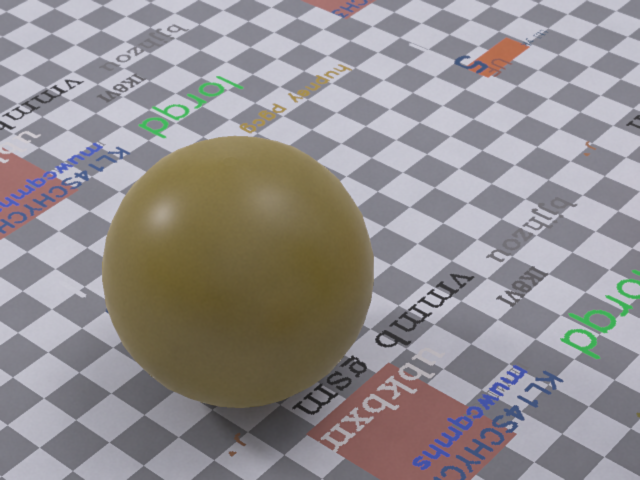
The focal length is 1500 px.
[INFO] distance from camera to the ball @ (238, 271) (inches): 14.3
[INFO] est. distance the surface at (255, 133) to the ball @ (238, 271) (inches): 6.1
[INFO] measured depth of the surface at (308, 170) (inches): 15.1
[INFO] the surface at (568, 101) vs the surface at (358, 306) closest: surface at (358, 306)
[INFO] depth reading for the surface at (266, 397) (inches): 15.2
[INFO] farther item, the surface at (255, 133) vs the surface at (494, 332): surface at (255, 133)
[INFO] the surface at (606, 9) z-depth (inches): 22.5
